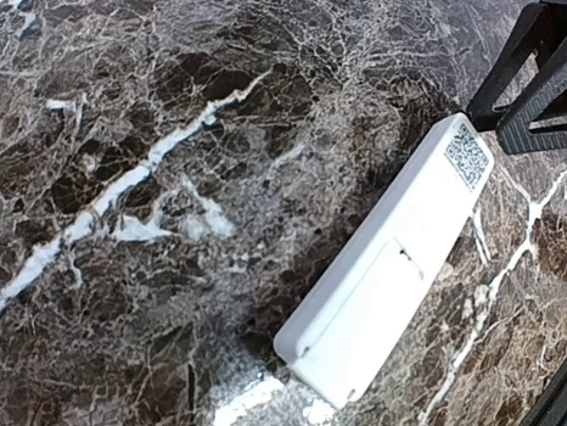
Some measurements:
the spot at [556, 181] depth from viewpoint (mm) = 267
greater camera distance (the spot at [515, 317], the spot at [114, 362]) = spot at [515, 317]
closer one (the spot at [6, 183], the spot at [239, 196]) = spot at [6, 183]
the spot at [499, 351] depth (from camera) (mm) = 209
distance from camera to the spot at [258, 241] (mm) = 159
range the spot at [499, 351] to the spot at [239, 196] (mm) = 172
